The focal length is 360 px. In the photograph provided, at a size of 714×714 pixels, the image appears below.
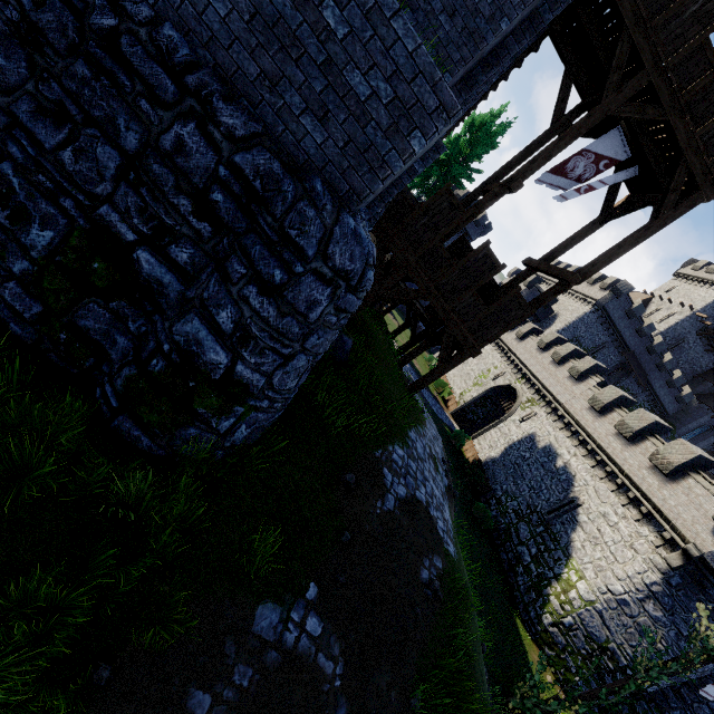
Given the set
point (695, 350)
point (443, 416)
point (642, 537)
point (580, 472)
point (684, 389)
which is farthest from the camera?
point (695, 350)

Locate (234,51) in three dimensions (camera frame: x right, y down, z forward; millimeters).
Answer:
(-1513, -3779, 4422)

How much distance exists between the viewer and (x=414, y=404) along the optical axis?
11.9m

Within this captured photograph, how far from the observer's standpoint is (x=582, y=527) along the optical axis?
19469 mm

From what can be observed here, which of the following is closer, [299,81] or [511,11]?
[299,81]

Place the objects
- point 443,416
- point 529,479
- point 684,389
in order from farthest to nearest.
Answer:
point 684,389, point 443,416, point 529,479

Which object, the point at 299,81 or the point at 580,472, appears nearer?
the point at 299,81

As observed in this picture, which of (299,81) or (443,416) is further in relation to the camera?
(443,416)

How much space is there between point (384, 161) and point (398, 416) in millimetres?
7095

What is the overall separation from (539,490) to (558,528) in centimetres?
285

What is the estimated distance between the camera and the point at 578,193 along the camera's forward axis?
42.0 ft

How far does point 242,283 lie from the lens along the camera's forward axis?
481cm

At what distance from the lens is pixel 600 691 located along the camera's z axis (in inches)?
401

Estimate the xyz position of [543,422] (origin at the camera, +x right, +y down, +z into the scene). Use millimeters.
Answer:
(14084, 4919, 26906)

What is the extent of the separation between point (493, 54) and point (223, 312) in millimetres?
10222

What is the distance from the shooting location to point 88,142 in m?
4.53

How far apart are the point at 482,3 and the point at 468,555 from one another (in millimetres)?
19702

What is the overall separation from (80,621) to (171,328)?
343cm

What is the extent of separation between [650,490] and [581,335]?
103 feet

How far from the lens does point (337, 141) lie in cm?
474

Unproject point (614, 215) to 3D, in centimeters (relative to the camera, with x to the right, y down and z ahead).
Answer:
(944, -518, 1311)

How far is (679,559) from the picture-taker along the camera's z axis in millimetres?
15539

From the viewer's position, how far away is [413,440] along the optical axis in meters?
10.4
